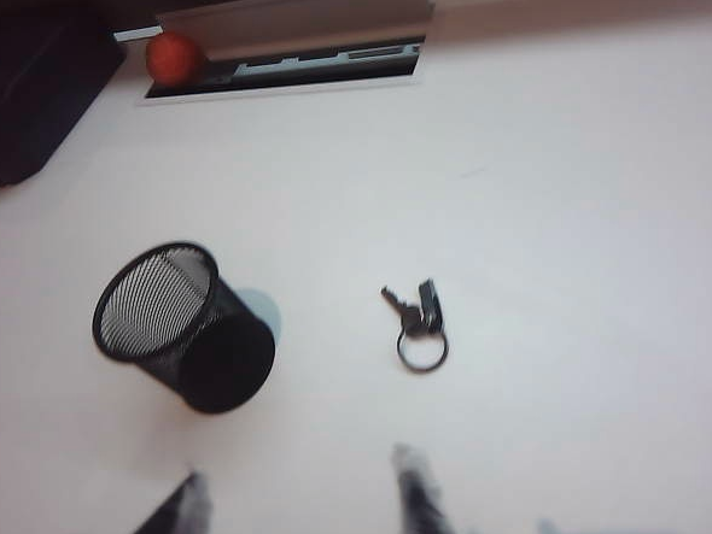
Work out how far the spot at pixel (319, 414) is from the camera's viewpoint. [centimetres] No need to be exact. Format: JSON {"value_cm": 38}
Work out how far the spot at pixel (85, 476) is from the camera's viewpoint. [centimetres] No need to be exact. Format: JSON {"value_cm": 42}
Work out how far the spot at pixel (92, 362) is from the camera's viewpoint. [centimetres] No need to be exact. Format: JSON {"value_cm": 49}
